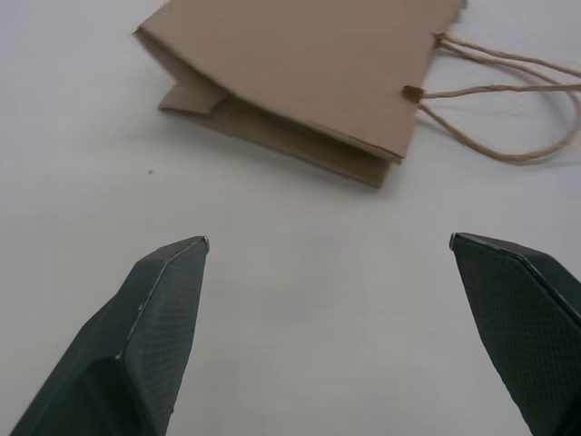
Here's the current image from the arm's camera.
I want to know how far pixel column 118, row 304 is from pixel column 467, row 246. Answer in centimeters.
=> 8.1 cm
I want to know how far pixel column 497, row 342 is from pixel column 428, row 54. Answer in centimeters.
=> 19.2 cm
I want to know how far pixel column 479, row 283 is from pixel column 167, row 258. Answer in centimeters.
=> 7.3 cm
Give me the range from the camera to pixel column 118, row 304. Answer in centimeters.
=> 6.3 cm
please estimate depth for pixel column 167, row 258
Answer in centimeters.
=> 7.4 cm
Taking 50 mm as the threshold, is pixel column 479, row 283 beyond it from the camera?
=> yes
